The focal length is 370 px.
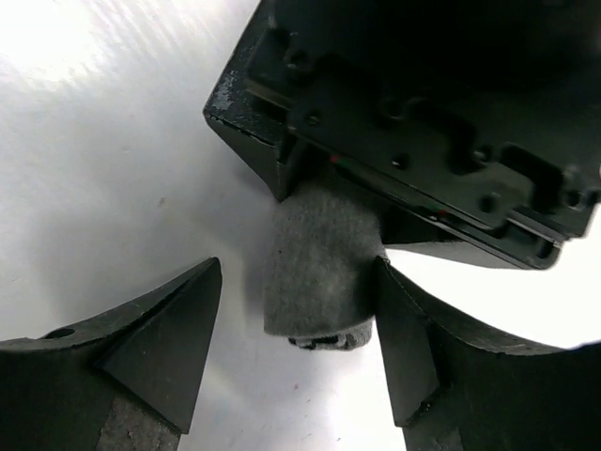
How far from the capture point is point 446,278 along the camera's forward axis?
234 mm

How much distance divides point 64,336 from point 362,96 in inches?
3.07

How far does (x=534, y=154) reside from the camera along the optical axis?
74mm

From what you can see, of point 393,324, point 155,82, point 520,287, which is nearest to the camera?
point 393,324

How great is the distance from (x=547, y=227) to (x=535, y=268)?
1.4cm

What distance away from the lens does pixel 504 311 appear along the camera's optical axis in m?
0.273

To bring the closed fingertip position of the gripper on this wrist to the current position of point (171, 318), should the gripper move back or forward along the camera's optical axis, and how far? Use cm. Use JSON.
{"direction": "back", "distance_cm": 5.1}

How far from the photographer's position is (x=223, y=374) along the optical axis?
0.158 meters

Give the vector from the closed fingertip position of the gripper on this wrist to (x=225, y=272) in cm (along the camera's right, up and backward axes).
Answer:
(-3.0, -0.2, -0.8)

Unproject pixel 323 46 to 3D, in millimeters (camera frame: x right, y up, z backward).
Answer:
(3, 35, -72)

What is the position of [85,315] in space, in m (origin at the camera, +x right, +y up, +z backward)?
(-0.079, -0.033, -0.130)

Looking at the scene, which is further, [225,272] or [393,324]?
[225,272]

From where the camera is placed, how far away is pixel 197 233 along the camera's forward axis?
0.150m

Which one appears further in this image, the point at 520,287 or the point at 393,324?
the point at 520,287

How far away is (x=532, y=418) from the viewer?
4.8 centimetres

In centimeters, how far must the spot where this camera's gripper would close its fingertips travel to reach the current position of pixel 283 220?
2.1

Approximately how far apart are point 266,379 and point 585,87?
157mm

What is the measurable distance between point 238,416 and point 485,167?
0.147 m

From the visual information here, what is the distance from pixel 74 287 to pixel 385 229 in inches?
4.50

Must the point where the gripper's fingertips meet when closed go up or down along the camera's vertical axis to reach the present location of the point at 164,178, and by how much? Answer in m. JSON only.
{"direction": "up", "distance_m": 0.036}

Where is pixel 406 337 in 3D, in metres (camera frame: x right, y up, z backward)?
(0.026, -0.030, -0.097)

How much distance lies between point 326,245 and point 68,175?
0.092 meters

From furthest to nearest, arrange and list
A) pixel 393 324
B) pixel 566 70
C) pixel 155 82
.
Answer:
pixel 155 82, pixel 393 324, pixel 566 70

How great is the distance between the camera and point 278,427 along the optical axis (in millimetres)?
174

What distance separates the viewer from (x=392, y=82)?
0.239ft

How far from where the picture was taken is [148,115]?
0.137 metres

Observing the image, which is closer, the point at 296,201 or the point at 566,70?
the point at 566,70
